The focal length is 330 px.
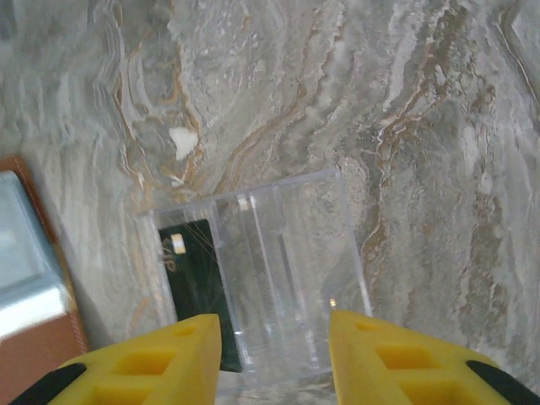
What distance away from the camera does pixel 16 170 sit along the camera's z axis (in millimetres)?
195

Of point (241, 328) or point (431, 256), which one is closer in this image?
point (241, 328)

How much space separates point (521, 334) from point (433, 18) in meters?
0.260

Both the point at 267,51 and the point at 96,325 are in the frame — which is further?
the point at 267,51

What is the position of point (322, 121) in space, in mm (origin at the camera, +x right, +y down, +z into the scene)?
(37, -59, 238)

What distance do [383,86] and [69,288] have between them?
0.256m

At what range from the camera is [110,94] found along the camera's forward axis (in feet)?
0.700

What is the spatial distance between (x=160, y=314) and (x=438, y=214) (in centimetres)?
21.2

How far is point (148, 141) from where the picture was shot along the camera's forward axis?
0.709ft

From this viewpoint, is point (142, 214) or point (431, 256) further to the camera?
point (431, 256)

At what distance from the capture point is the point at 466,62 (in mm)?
262

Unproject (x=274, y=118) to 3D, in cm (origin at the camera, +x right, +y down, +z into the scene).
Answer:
(0.2, -5.9, 23.2)

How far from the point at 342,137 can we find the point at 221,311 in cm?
14.6

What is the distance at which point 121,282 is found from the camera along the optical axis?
0.209m

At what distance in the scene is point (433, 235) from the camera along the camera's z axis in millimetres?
249

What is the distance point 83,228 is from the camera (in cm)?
20.7

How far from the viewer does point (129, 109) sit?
0.706ft
